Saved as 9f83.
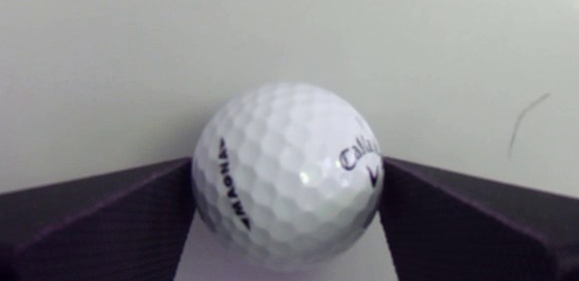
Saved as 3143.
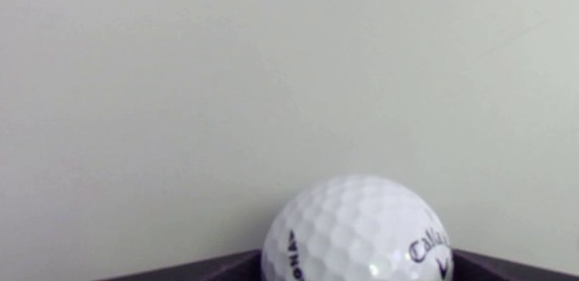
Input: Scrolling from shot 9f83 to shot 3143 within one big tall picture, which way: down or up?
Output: Up
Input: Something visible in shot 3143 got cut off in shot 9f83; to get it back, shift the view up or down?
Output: Up
